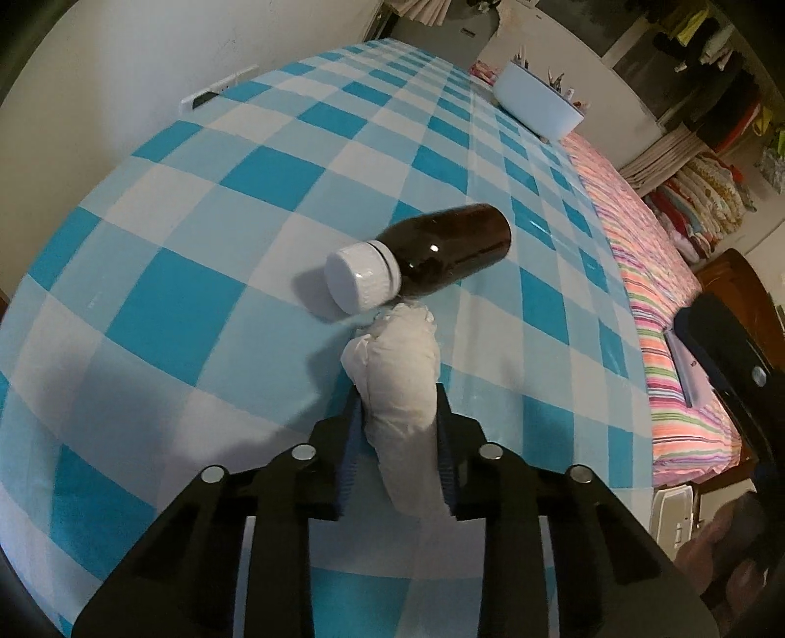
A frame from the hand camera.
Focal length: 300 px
<question>At what distance from the camera does the colourful cloth near (652, 291) appear (centimetres)? Roughly is fine. Just the number.</question>
<answer>41</answer>
<question>At what distance from the camera does the bottle near (423, 253) appear (centimetres)? Roughly is fine. Just the number.</question>
<answer>14</answer>
<question>At what distance from the camera does the white tissue near (391, 364) appear (centimetres)? Roughly is fine. Just the number.</question>
<answer>11</answer>
<question>I'd like to know the distance between the colourful cloth near (652, 291) and the white tissue near (391, 364). (in centimetres) Roughly is fine. Just the number.</question>
<answer>58</answer>
